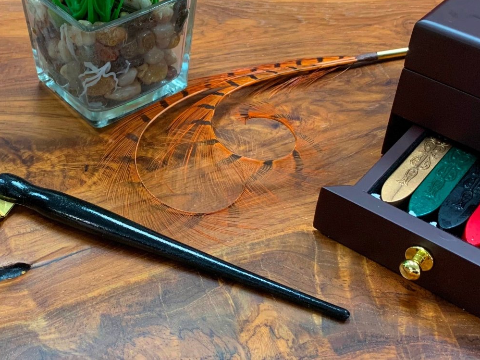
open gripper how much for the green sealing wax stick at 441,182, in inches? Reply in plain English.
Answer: Around 0.5 inches across.
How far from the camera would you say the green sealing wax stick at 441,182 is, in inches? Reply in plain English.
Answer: About 15.9 inches from the camera.
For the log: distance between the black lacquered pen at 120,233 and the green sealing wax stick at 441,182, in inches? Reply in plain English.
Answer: Best guess: 5.5 inches.
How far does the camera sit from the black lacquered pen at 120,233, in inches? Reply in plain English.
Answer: Looks like 15.7 inches.
